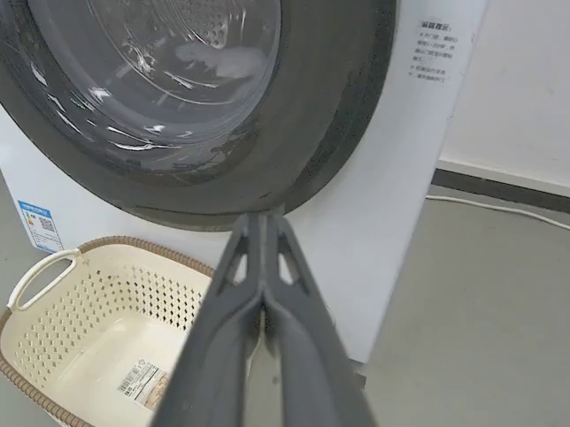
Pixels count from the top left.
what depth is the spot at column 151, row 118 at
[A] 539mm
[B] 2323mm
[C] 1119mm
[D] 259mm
A
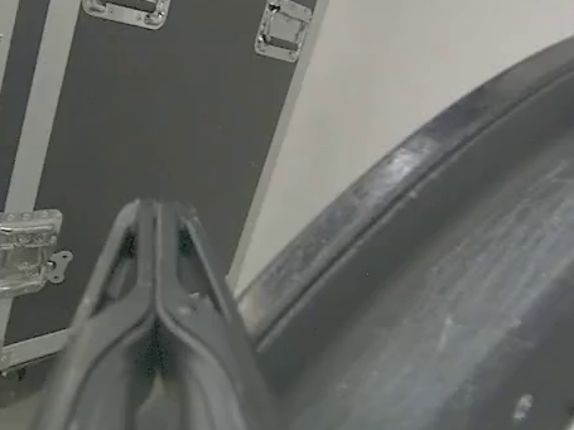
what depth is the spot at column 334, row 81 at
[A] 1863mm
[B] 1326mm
B
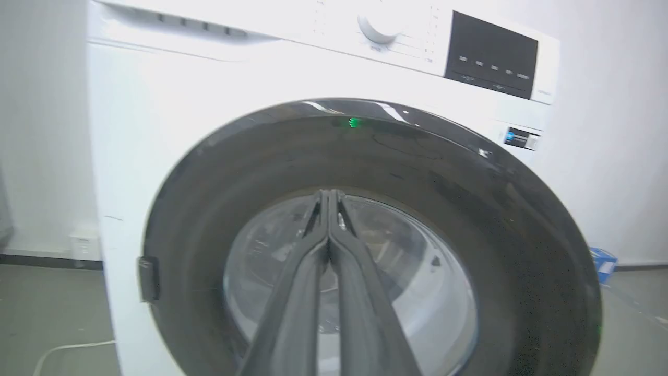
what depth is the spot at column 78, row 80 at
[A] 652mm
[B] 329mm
A
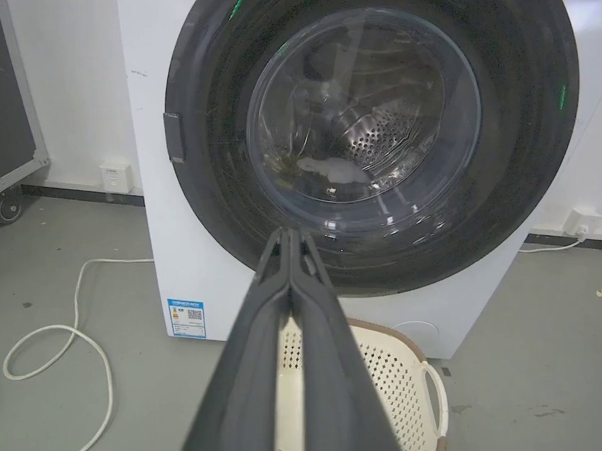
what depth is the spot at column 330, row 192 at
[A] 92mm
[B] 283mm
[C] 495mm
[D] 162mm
C
